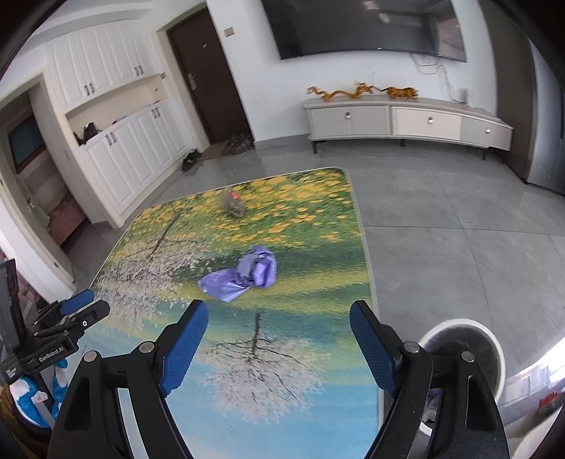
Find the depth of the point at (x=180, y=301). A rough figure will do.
283 mm

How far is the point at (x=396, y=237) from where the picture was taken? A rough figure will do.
839 mm

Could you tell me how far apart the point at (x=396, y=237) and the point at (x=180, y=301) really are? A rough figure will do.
862 mm

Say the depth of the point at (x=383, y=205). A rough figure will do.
1001 mm

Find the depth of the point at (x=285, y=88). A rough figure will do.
1473 mm

